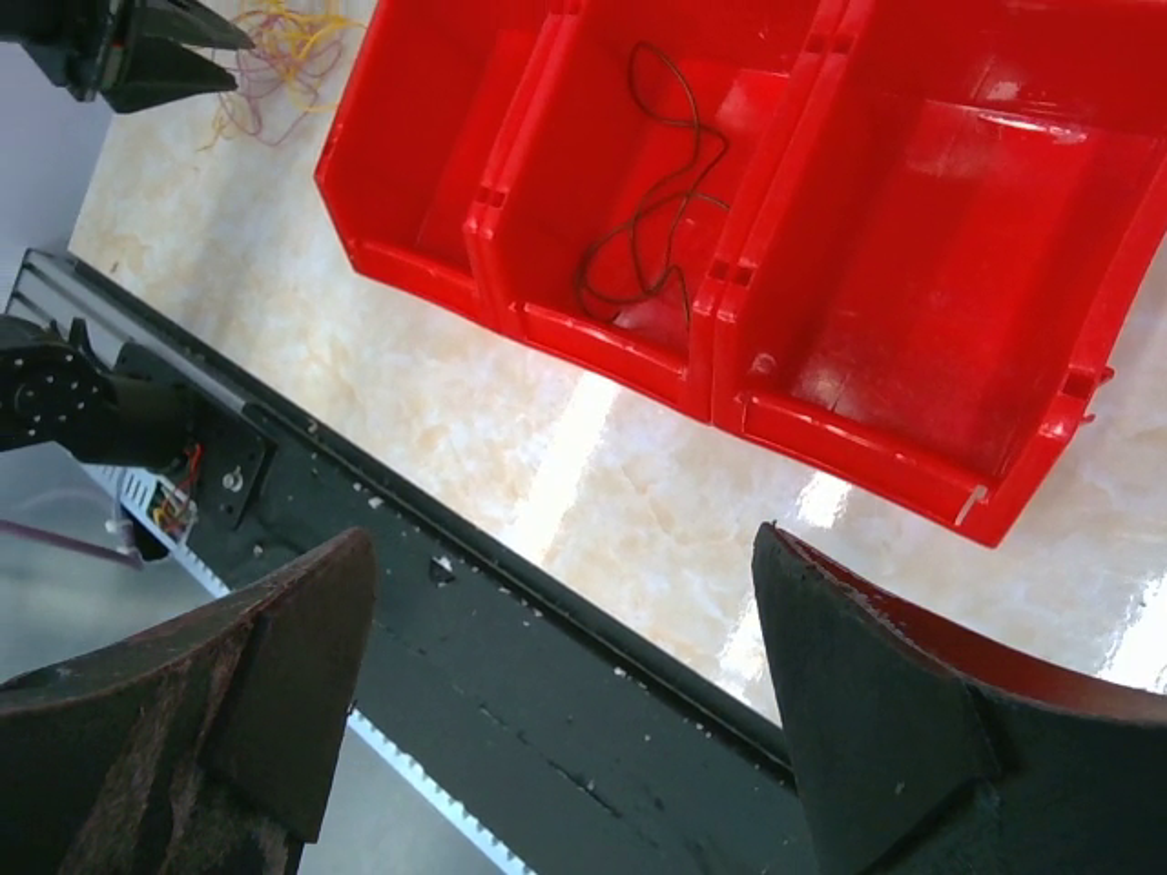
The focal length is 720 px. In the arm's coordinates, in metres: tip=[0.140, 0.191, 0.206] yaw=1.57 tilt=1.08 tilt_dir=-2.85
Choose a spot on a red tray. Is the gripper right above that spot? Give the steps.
Red tray: at (949, 237)
Going straight down, the gripper lands at: (774, 542)
Offset right in the picture ≈ 0.079 m
Offset up in the picture ≈ 0.129 m
Picture right, in the arm's axes = (cos(yaw), sin(yaw)) = (cos(1.57), sin(1.57)) = (0.001, 1.000)
Picture up, in the arm's axes = (-sin(yaw), cos(yaw)) = (-1.000, 0.001)
Move = offset right × picture right + offset up × picture up = 0.079 × (0.001, 1.000) + 0.129 × (-1.000, 0.001) = (-0.129, 0.079) m
Goal = tip + move = (0.140, 0.191) + (-0.129, 0.079) = (0.011, 0.270) m
Length of the move = √((-0.129)² + 0.079²) = 0.151 m
Lined up (within 0.02 m)? 0.151 ≥ 0.02, so no
